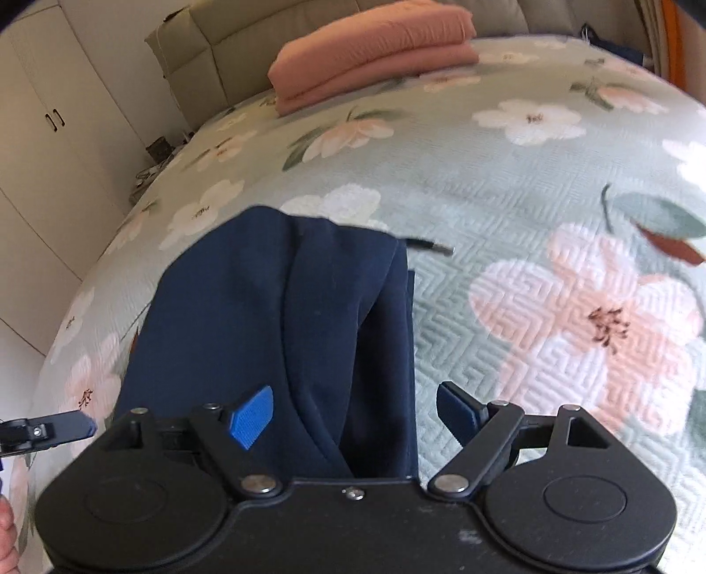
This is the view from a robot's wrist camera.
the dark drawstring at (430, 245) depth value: 12 in.
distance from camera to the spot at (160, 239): 23 in.
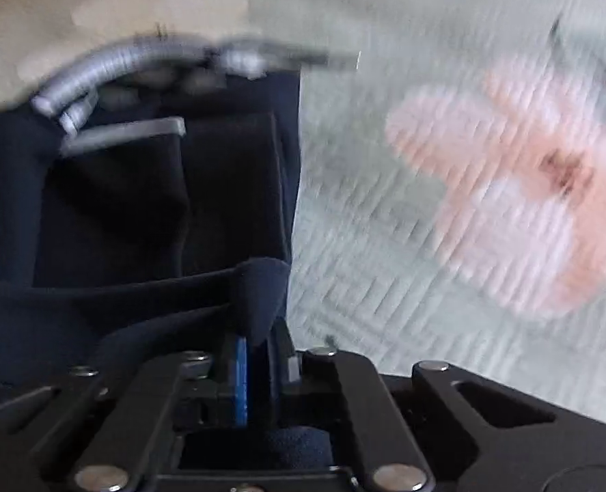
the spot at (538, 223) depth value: 11 in.
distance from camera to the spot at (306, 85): 14 in.
